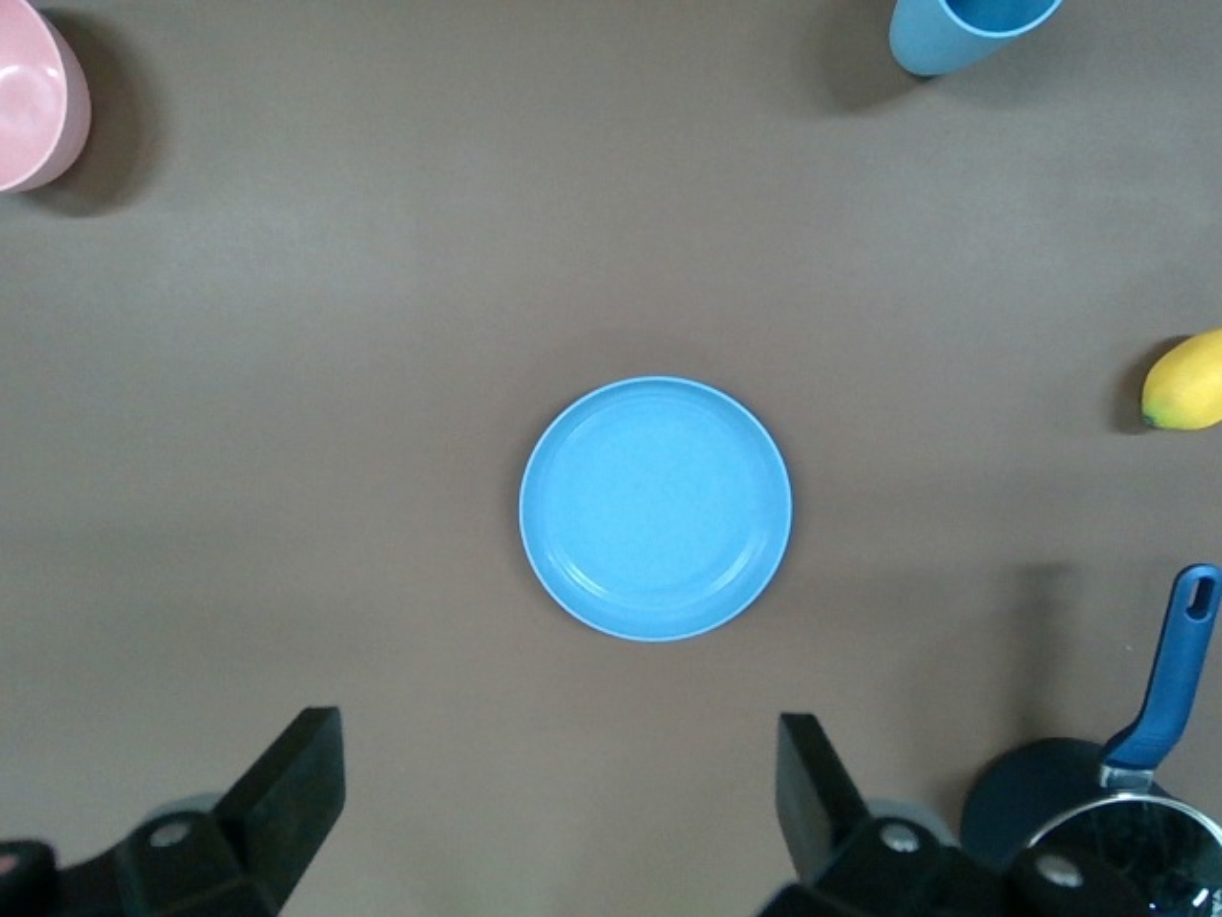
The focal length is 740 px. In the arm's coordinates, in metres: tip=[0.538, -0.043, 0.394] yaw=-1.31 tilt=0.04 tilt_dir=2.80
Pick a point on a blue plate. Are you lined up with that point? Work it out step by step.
Blue plate: pixel (655, 507)
Spot straight below the gripper: (608, 463)
Error right in the image ≈ 0.036 m
Error up in the image ≈ -0.033 m
Image right, in the arm's axes = (cos(yaw), sin(yaw)) = (cos(-1.31), sin(-1.31)) = (0.258, -0.966)
Image up, in the arm's axes = (-sin(yaw), cos(yaw)) = (0.966, 0.258)
Move = error right * image right + error up * image up = 0.036 * (0.258, -0.966) + (-0.033) * (0.966, 0.258) = (-0.023, -0.043) m
Target = tip + move = (0.538, -0.043) + (-0.023, -0.043) = (0.515, -0.086) m
Length of the move = sqrt((-0.023)^2 + (-0.043)^2) = 0.049 m
Lined up (within 0.02 m)? 0.049 >= 0.02, so no
